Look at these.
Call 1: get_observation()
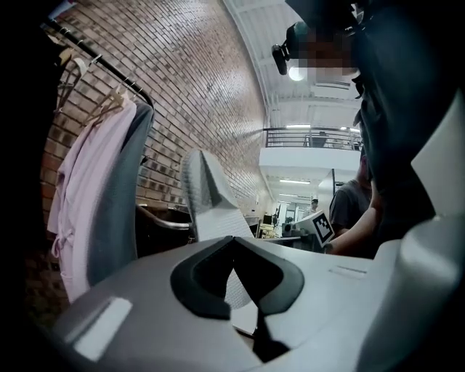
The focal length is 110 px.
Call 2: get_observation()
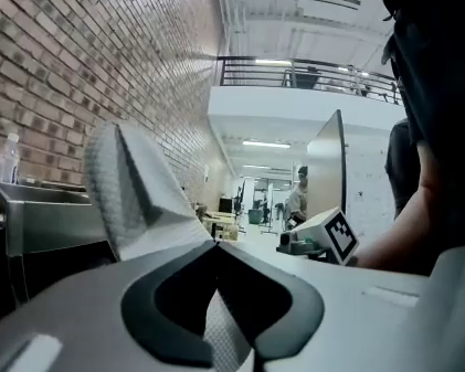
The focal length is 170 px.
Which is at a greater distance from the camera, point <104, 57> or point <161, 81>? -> Point <161, 81>.
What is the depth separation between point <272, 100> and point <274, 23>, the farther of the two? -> About 0.54 metres.
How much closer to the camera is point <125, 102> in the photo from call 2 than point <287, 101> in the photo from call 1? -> 2.91 metres.
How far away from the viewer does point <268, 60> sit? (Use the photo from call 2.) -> About 2.90 metres.
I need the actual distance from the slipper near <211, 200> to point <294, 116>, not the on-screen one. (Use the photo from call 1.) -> About 5.67 metres.
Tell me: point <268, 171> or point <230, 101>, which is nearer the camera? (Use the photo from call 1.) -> Point <230, 101>.
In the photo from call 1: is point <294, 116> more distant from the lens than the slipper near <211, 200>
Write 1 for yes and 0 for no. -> 1
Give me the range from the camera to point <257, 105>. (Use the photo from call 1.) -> About 2.83 metres.
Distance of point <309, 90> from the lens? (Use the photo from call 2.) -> About 2.62 metres.
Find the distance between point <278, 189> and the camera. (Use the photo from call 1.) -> About 5.11 metres.
